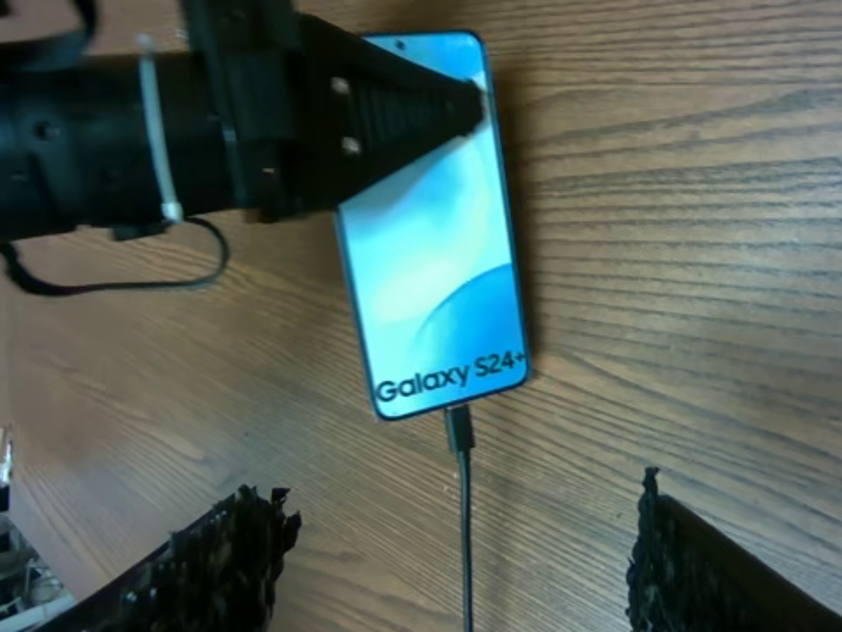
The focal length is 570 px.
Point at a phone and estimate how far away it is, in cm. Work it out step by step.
Position in the image: (425, 227)
Opposite edges: (339, 233), (508, 210)
Span in the image = sqrt((508 - 339)^2 + (233 - 210)^2) = 171 px
Actual span: about 7.4 cm
Depth = focal length * actual span / span in the image = 570 * 7.4 / 171 = 24.7 cm
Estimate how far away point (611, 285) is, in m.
0.26
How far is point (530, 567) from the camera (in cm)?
28.5
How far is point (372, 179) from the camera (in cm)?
20.8
